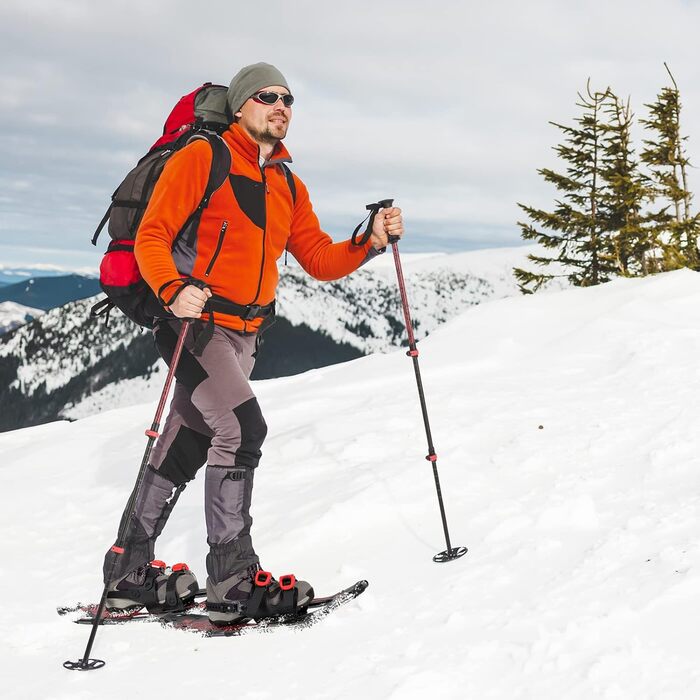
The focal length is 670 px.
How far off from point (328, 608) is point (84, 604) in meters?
1.91

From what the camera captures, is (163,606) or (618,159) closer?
(163,606)

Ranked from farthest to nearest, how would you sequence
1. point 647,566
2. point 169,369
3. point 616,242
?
point 616,242
point 169,369
point 647,566

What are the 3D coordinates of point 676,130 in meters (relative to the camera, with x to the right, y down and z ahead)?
(11.96, -8.04, 24.42)

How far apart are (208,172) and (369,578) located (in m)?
2.62

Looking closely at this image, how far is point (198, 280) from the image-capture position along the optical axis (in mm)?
3646

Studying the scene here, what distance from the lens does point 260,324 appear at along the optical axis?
173 inches

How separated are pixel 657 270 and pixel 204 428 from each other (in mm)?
20787

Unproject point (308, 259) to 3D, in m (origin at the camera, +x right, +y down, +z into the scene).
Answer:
(-0.30, -0.66, 4.89)

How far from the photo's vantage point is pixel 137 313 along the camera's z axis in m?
4.10

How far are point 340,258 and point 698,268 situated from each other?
19373 mm

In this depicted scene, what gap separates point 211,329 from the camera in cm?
392

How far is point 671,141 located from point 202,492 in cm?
2406

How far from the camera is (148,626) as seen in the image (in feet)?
13.3

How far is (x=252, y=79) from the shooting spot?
13.3ft

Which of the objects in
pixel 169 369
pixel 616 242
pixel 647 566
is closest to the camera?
pixel 647 566

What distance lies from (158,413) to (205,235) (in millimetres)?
1081

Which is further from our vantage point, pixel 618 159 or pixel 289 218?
pixel 618 159

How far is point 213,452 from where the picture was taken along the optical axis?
3.97 metres

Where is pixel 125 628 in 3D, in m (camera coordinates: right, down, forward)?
(-1.36, 1.69, 4.04)

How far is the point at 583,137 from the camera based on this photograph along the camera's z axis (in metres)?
25.0

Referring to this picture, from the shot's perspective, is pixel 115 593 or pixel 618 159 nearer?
pixel 115 593

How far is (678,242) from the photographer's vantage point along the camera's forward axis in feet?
70.9
